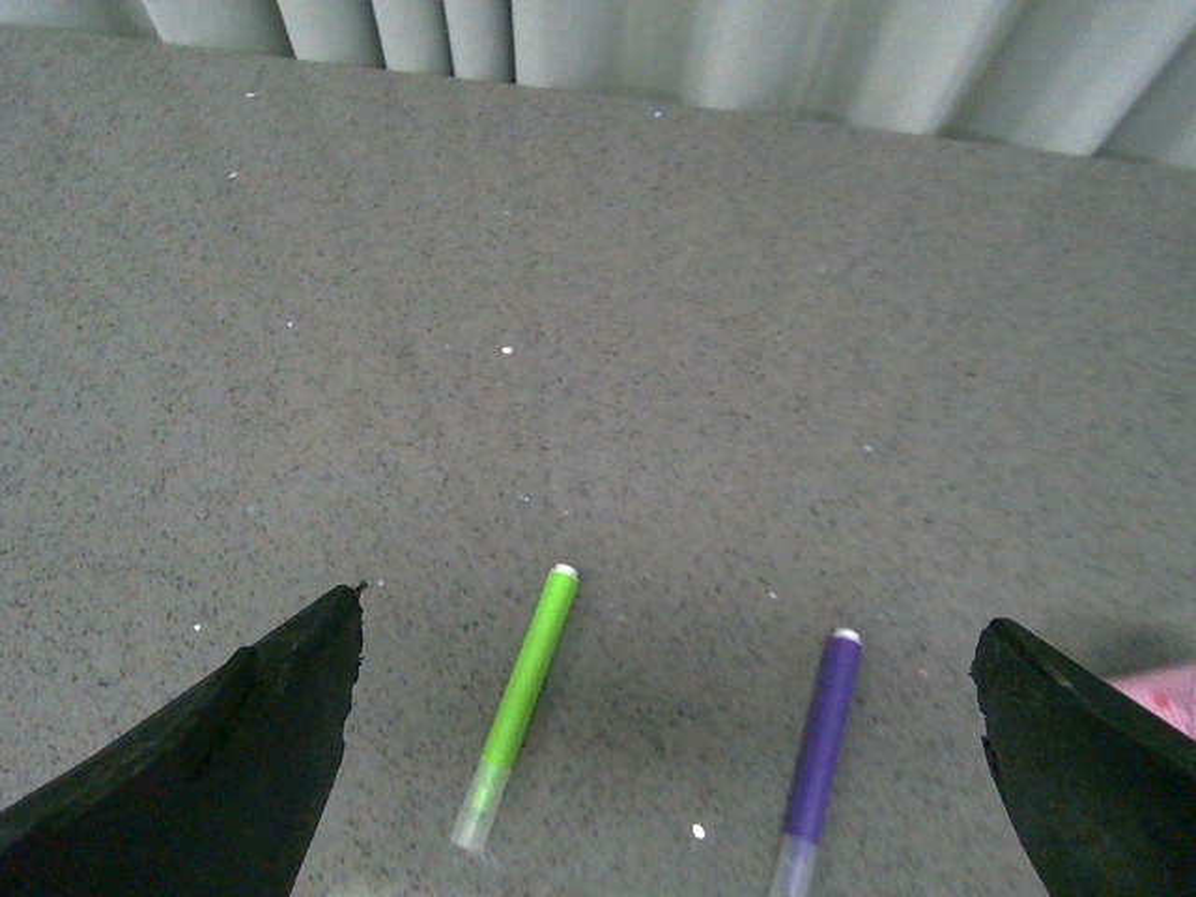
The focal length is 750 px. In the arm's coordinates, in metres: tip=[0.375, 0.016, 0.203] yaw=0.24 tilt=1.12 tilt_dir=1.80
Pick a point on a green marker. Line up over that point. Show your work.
Green marker: pixel (471, 830)
Where the gripper would land: (583, 852)
Error right in the picture ≈ -0.049 m
Error up in the picture ≈ 0.007 m
Picture right, in the arm's axes = (cos(yaw), sin(yaw)) = (cos(0.24), sin(0.24)) = (0.971, 0.238)
Picture up, in the arm's axes = (-sin(yaw), cos(yaw)) = (-0.238, 0.971)
Move = error right · picture right + error up · picture up = -0.049 · (0.971, 0.238) + 0.007 · (-0.238, 0.971) = (-0.049, -0.005) m
New position = tip + move = (0.375, 0.016) + (-0.049, -0.005) = (0.326, 0.011) m
Length of the move = √((-0.049)² + (-0.005)²) = 0.049 m
Lined up before the move (within 0.02 m)? 0.049 ≥ 0.02, so no
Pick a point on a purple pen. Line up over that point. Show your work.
Purple pen: pixel (841, 658)
Where the gripper would land: (583, 852)
Error right in the picture ≈ 0.120 m
Error up in the picture ≈ 0.082 m
Picture right, in the arm's axes = (cos(yaw), sin(yaw)) = (cos(0.24), sin(0.24)) = (0.971, 0.238)
Picture up, in the arm's axes = (-sin(yaw), cos(yaw)) = (-0.238, 0.971)
Move = error right · picture right + error up · picture up = 0.120 · (0.971, 0.238) + 0.082 · (-0.238, 0.971) = (0.097, 0.108) m
New position = tip + move = (0.375, 0.016) + (0.097, 0.108) = (0.472, 0.124) m
Length of the move = √(0.097² + 0.108²) = 0.145 m
Lined up before the move (within 0.02 m)? 0.145 ≥ 0.02, so no
